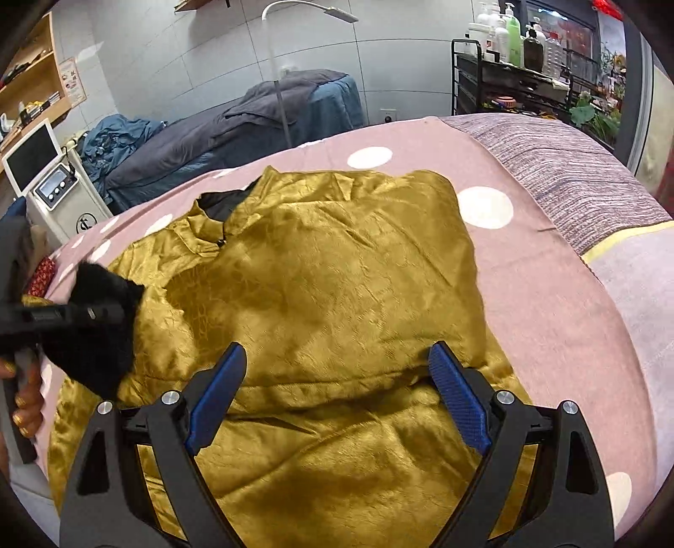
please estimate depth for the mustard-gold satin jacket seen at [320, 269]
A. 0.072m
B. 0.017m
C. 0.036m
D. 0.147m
D
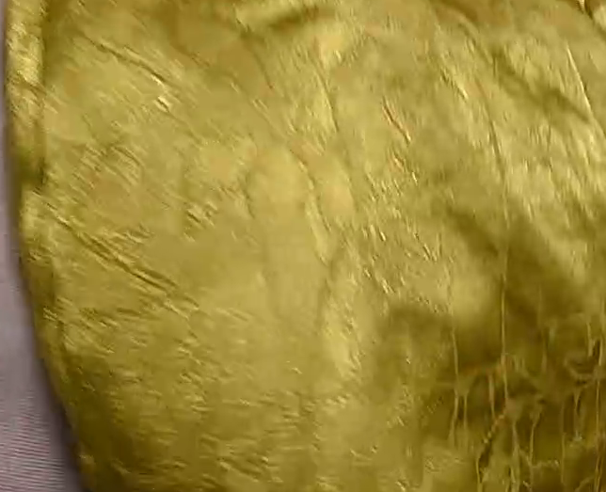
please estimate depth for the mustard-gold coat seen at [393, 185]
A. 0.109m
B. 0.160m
A
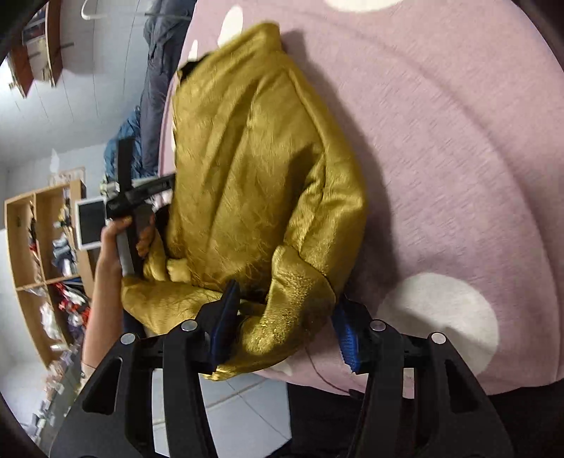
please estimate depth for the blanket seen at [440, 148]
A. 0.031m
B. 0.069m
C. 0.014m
B
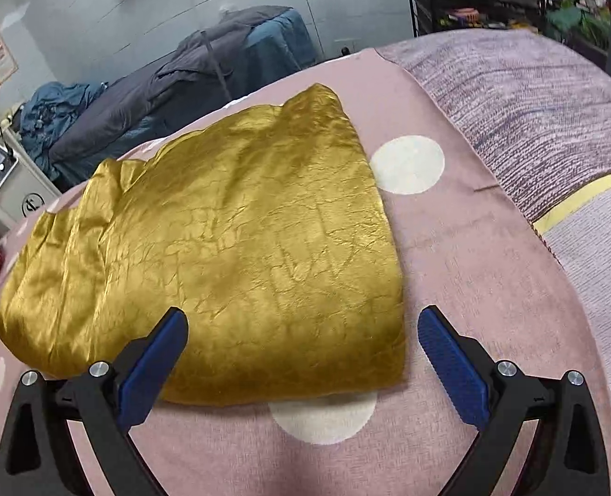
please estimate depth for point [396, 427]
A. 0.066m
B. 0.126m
B
